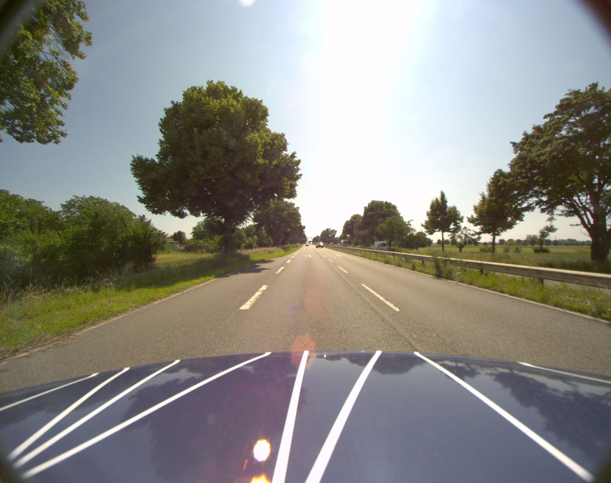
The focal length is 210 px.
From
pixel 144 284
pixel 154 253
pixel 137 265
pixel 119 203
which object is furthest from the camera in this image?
pixel 119 203

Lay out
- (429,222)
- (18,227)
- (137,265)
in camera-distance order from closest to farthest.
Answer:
(18,227) < (137,265) < (429,222)

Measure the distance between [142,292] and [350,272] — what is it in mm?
9216

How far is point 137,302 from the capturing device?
21.0 ft

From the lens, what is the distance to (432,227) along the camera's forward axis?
111 ft

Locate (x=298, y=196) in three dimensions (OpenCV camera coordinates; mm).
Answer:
(-837, -5026, 22682)

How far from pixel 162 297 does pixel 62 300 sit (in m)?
2.71

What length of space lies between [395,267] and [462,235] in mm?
50112

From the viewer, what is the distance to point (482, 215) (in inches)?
955

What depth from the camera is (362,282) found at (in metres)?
8.63

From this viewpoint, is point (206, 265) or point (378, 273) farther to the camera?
point (206, 265)

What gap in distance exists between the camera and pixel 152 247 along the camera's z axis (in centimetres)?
1933

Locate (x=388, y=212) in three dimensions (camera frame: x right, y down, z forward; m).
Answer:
(21.86, -8.37, 57.66)

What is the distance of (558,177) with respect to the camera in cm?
1521

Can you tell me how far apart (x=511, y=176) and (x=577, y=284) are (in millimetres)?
15750

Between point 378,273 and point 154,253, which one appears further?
point 154,253

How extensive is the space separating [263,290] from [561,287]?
8.28 meters

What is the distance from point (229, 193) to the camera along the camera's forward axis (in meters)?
17.9

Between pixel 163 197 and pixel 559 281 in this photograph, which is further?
pixel 163 197

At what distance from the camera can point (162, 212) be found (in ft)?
50.1

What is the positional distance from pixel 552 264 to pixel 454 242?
40.2 metres

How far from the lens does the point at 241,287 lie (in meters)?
8.30

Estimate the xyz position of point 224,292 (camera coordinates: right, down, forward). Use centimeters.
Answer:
(-289, 172, 757)
